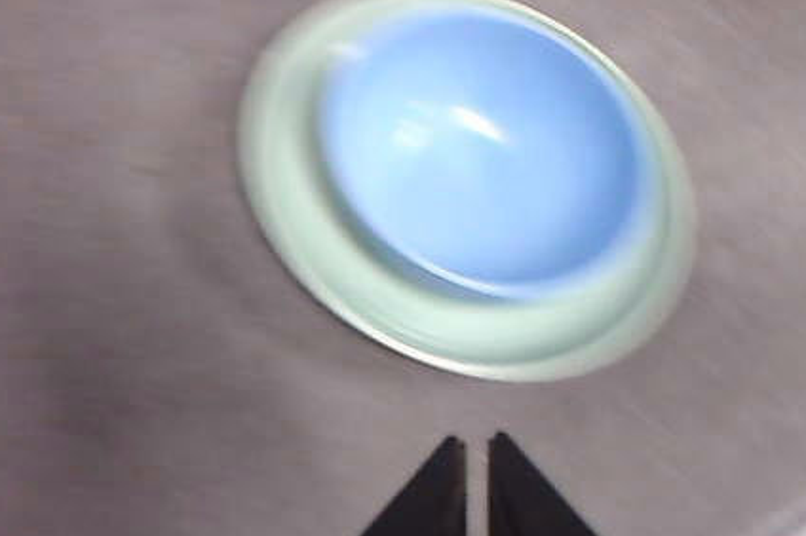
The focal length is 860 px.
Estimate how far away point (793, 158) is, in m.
0.472
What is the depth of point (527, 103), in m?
0.411
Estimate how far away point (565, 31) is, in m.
0.465
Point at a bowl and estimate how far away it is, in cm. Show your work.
Pixel: (483, 147)
Opposite edges: (323, 93), (644, 207)
Size in pixels = √((644 - 323)² + (207 - 93)²) = 341 px
Real size ≈ 15.0 cm
Depth = focal length · real size / size in pixels = 860 · 15.0 / 341 = 37.8 cm
